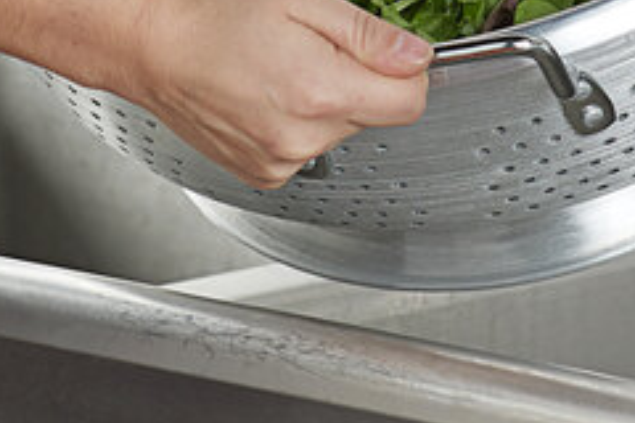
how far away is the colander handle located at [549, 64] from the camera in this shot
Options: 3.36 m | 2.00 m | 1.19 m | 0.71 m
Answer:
1.19 m
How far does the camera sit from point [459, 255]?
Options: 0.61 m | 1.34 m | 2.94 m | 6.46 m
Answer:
1.34 m
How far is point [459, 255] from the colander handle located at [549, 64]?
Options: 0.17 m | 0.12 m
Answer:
0.17 m
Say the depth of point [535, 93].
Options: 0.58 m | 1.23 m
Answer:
1.23 m
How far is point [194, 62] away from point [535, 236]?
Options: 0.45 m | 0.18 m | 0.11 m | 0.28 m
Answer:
0.18 m
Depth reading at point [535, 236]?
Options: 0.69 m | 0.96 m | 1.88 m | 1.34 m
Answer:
1.34 m
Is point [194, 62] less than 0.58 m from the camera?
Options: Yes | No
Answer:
No
